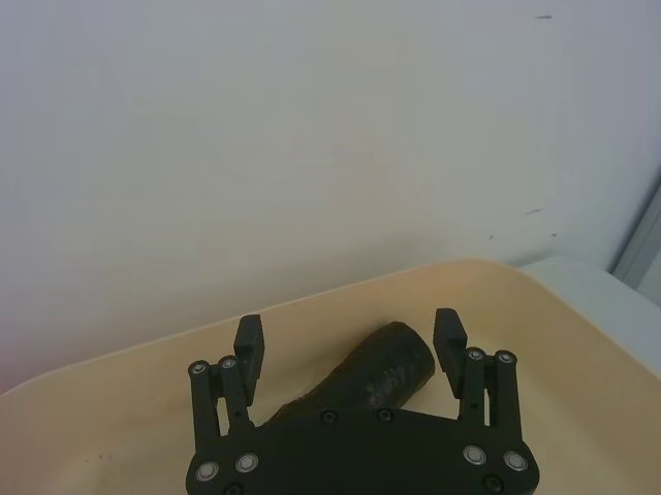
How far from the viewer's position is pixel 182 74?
181 millimetres

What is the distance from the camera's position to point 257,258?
0.27m

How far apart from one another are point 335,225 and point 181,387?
143mm

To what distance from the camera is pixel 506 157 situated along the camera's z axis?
0.32 m

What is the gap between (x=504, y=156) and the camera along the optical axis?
316mm

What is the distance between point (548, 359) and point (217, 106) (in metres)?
0.27

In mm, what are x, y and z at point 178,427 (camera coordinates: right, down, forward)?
(-98, 115, 257)

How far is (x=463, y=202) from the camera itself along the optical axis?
329 mm

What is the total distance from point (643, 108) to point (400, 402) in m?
0.33

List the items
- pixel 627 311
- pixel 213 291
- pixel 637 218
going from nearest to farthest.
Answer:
pixel 213 291, pixel 627 311, pixel 637 218

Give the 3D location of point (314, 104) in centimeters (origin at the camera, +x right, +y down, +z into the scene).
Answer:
(-1.0, -7.7, 21.9)

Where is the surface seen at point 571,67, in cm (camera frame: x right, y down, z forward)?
(17.1, -12.9, 28.7)

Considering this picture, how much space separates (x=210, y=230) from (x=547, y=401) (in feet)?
0.85

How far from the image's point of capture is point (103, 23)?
0.16 metres

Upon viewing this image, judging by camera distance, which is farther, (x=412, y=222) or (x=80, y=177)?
(x=412, y=222)

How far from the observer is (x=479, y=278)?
0.30m

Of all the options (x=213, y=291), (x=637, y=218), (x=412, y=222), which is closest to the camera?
(x=213, y=291)

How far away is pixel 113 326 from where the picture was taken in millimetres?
248

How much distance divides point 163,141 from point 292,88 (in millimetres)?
70

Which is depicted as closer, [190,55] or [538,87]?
[190,55]

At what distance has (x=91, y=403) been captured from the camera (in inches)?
8.84

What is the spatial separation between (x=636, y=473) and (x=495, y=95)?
0.25m

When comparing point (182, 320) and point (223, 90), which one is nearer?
point (223, 90)
